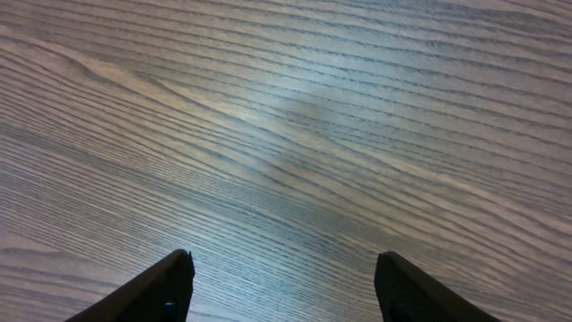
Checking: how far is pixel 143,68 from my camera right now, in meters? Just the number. 0.218
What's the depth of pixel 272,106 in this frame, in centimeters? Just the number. 21.4
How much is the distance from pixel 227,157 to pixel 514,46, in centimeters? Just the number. 21.6
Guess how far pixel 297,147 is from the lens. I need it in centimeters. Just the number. 21.7
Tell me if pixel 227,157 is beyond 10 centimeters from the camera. yes
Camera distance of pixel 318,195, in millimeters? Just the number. 221
